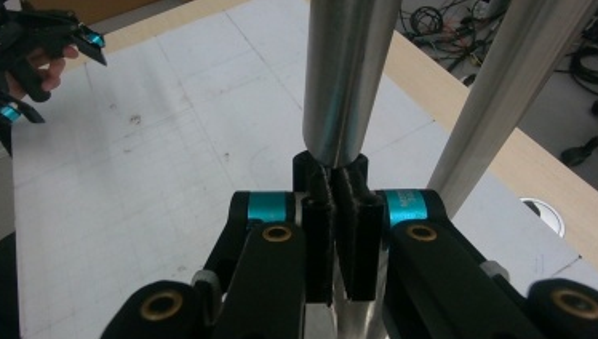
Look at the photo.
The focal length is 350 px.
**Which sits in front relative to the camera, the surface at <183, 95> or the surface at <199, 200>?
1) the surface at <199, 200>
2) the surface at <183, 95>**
1) the surface at <199, 200>

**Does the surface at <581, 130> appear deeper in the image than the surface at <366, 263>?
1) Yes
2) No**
1) Yes

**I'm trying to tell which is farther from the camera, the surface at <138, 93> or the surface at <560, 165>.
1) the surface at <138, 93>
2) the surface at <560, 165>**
1) the surface at <138, 93>

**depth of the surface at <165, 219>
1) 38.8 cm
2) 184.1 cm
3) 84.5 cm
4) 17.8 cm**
1) 38.8 cm

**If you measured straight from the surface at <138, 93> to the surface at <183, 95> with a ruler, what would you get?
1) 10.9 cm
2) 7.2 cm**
2) 7.2 cm

